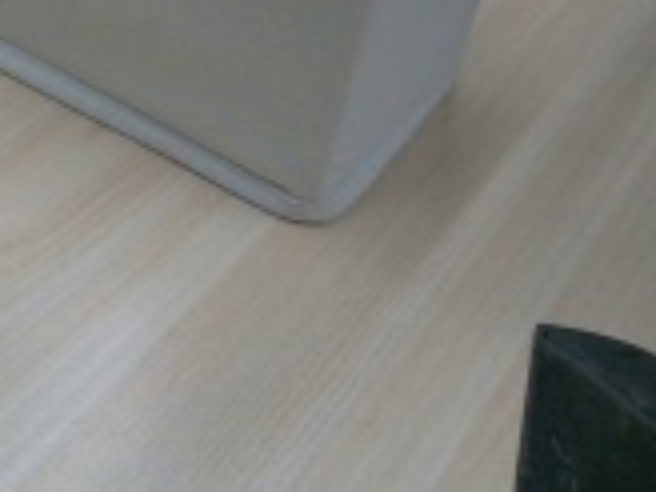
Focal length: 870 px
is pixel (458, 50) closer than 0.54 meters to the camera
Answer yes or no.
yes

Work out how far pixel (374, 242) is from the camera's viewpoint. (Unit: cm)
27.4

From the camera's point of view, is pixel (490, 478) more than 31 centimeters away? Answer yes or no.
no

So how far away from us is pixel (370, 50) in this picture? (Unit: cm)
23.0

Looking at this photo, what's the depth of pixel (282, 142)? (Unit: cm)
25.4

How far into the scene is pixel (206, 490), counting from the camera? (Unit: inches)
8.2

